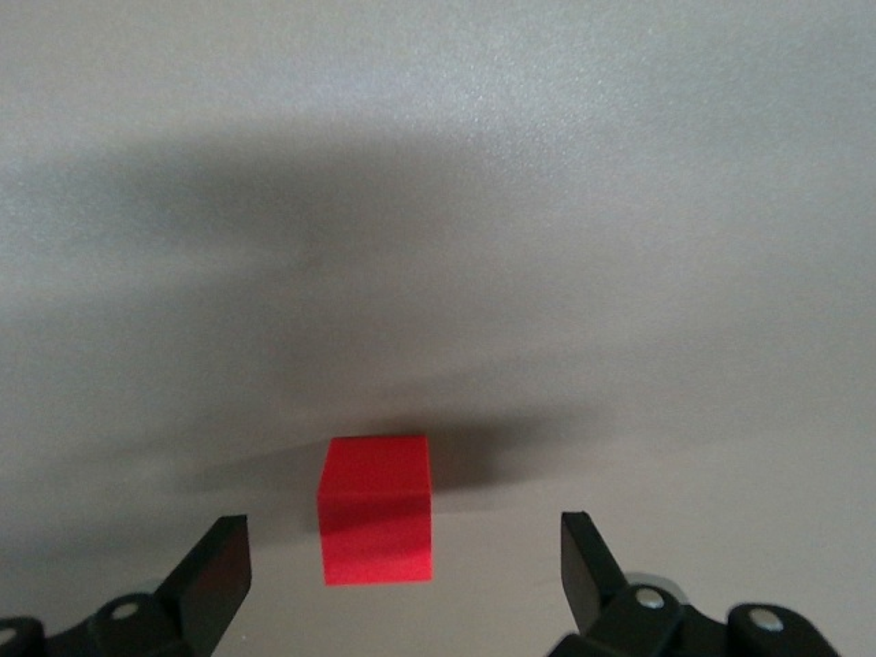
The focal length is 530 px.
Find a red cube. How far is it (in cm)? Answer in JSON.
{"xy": [377, 509], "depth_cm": 16.4}
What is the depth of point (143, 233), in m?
0.165
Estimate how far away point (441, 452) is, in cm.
19.6
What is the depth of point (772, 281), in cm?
18.3
